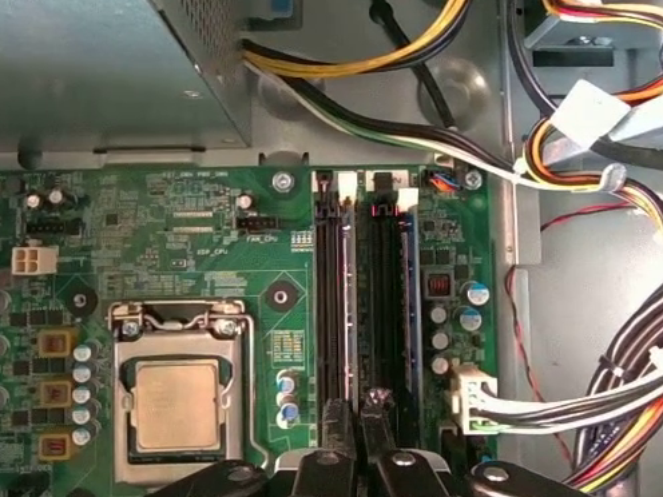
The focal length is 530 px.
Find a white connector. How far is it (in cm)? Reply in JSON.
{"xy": [467, 400], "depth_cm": 17.6}
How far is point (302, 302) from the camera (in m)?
0.199
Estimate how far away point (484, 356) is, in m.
0.194
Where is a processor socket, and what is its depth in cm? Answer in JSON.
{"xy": [177, 404], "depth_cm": 19.1}
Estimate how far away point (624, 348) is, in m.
0.157
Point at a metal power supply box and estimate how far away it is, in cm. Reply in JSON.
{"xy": [32, 34], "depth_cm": 9.6}
